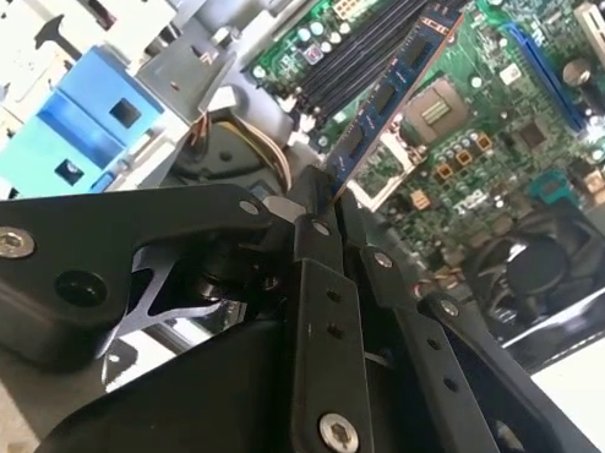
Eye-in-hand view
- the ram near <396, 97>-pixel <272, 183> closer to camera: The ram near <396, 97>.
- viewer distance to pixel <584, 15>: 32 cm.
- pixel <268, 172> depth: 40 cm.
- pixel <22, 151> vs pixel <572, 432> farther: Pixel <22, 151>.
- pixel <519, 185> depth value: 40 cm.
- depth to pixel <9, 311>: 6 cm.
